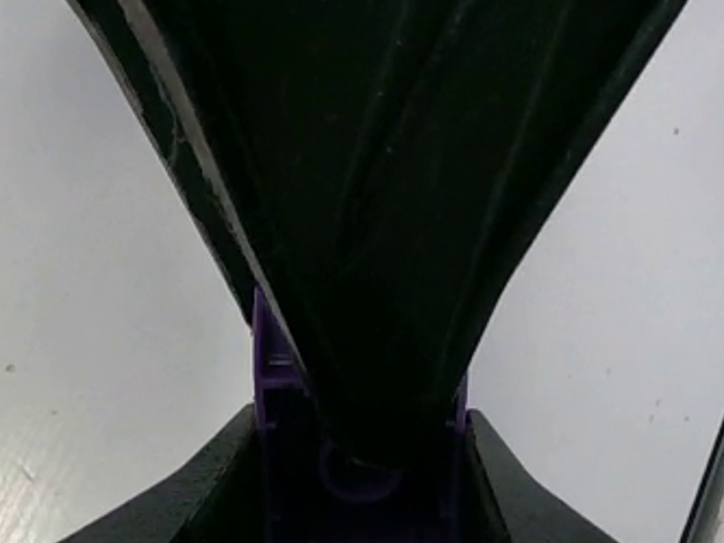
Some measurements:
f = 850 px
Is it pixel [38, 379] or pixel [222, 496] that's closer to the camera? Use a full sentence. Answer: Comparing how far pixel [38, 379] and pixel [222, 496] are from the camera, the nearer is pixel [222, 496].
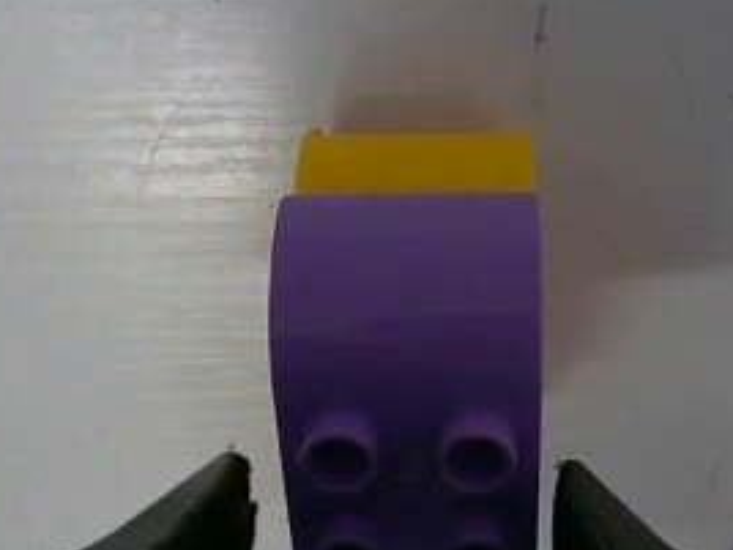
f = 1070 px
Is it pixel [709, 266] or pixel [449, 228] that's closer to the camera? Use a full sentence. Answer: Comparing how far pixel [709, 266] and pixel [449, 228] are from the camera, the nearer is pixel [449, 228].
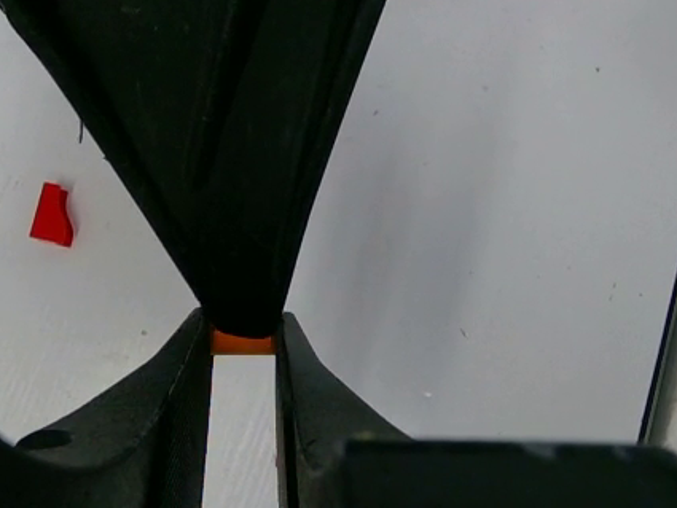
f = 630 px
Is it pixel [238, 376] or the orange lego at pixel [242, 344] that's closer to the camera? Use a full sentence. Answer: Comparing how far pixel [238, 376] and the orange lego at pixel [242, 344] are from the camera, the nearer is the orange lego at pixel [242, 344].
